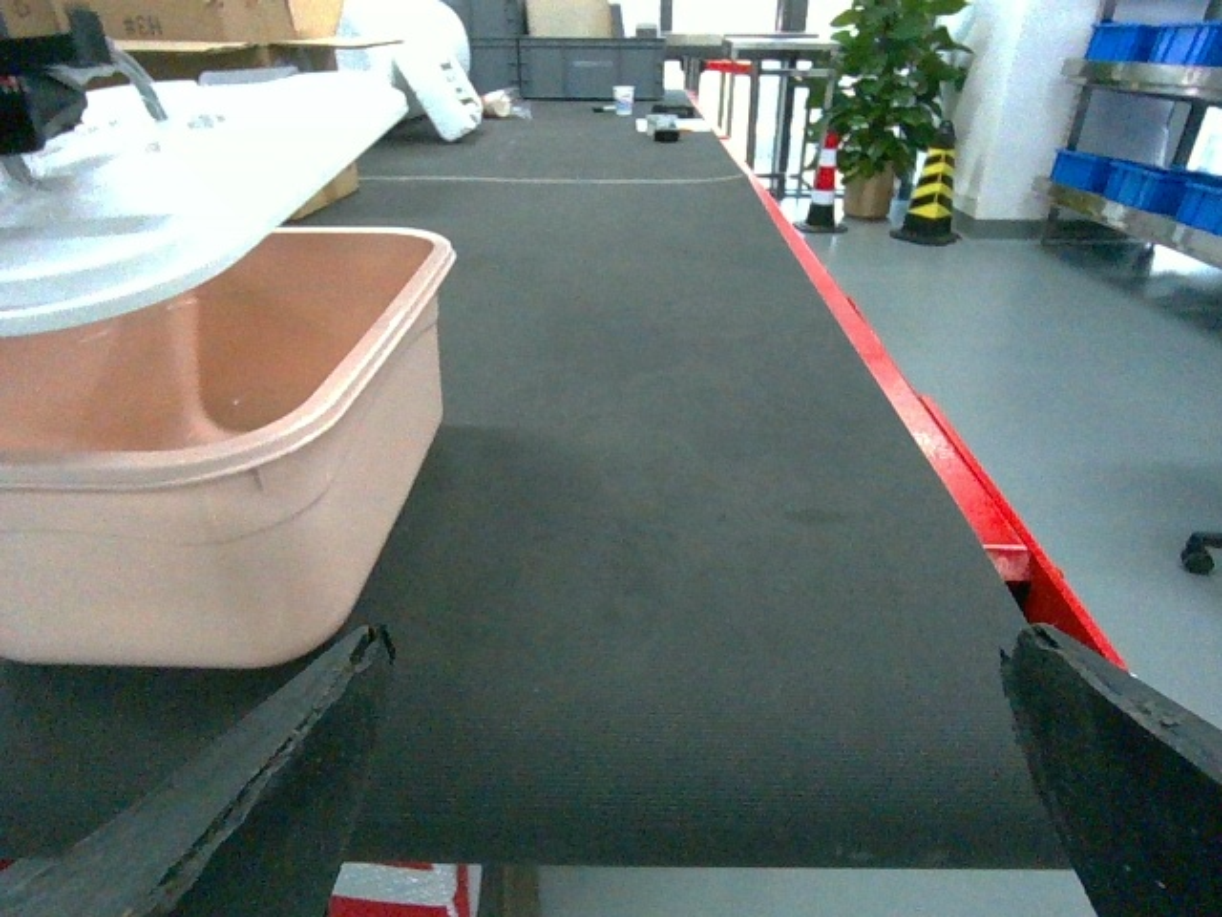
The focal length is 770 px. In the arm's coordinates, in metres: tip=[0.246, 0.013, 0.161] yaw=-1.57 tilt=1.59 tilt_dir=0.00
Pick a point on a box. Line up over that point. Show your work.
Box: pixel (210, 537)
Going straight down, the gripper lands: below the image
Error right in the image: about -0.179 m
Error up in the image: about 0.179 m
Image right, in the arm's axes = (cos(yaw), sin(yaw)) = (cos(-1.57), sin(-1.57)) = (0.001, -1.000)
Image up, in the arm's axes = (-sin(yaw), cos(yaw)) = (1.000, 0.001)
Move = error right * image right + error up * image up = -0.179 * (0.001, -1.000) + 0.179 * (1.000, 0.001) = (0.179, 0.179) m
Goal = tip + move = (0.246, 0.013) + (0.179, 0.179) = (0.425, 0.192) m
Length of the move = sqrt(0.179^2 + 0.179^2) = 0.253 m
Lined up before the move (within 0.02 m)? 0.253 >= 0.02, so no
